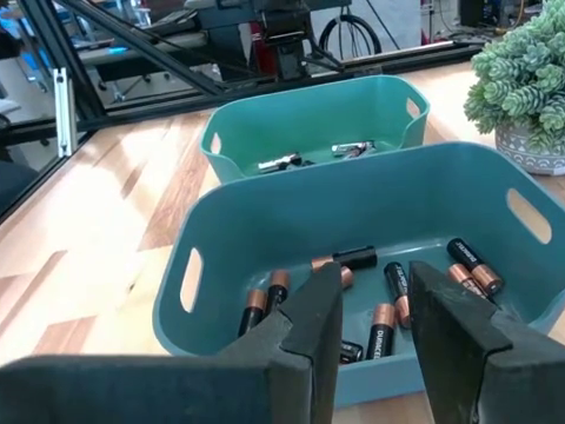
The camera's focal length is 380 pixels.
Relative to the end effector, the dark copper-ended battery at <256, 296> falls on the left.
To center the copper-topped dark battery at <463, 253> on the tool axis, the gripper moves 7.8 cm to the right and 6.2 cm down.
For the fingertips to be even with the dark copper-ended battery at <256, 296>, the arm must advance 12.8 cm.
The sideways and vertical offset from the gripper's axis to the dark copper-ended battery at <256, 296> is 6.4 cm to the left and 8.6 cm down.
